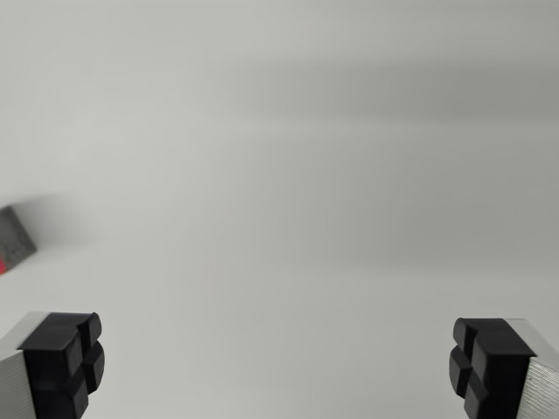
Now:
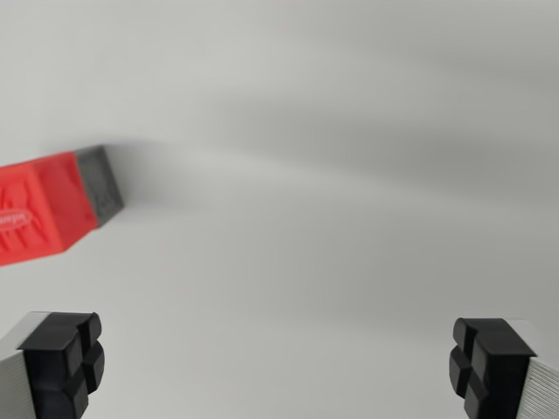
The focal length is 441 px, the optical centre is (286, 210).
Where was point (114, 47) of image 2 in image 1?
[4, 128]
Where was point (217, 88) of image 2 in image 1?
[90, 144]
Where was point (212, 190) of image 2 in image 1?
[105, 225]
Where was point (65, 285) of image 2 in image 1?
[6, 322]
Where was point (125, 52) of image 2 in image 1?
[13, 130]
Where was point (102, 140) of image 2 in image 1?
[10, 200]
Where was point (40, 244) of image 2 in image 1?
out of view
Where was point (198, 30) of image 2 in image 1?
[65, 103]
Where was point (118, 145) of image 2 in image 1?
[23, 202]
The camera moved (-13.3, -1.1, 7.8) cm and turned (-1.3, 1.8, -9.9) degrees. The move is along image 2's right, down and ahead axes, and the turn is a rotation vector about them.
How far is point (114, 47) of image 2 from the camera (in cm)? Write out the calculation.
Same point in image 1: (4, 128)
Lens distortion: small
With the camera's turn undone = (4, 128) rotated by (1.3, -1.8, 9.9) degrees = (2, 66)
Shift in x = 2 - 114 = -112 px
Pixels from centre = 2 - 286 = -284 px
Depth = (focal length * move right - pixels from centre * move ahead) / shift = (441 * (-13.3) - (-284) * 7.8) / (-112) = (-5865.3 - (-2215.2)) / (-112) = -3650.1 / (-112) = 32.6 cm
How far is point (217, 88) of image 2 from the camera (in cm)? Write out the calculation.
Same point in image 1: (90, 144)
Lens distortion: small
With the camera's turn undone = (90, 144) rotated by (1.3, -1.8, 9.9) degrees = (88, 98)
Shift in x = 88 - 217 = -129 px
Pixels from centre = 88 - 286 = -198 px
Depth = (focal length * move right - pixels from centre * move ahead) / shift = (441 * (-13.3) - (-198) * 7.8) / (-129) = (-5865.3 - (-1544.4)) / (-129) = -4320.9 / (-129) = 33.5 cm
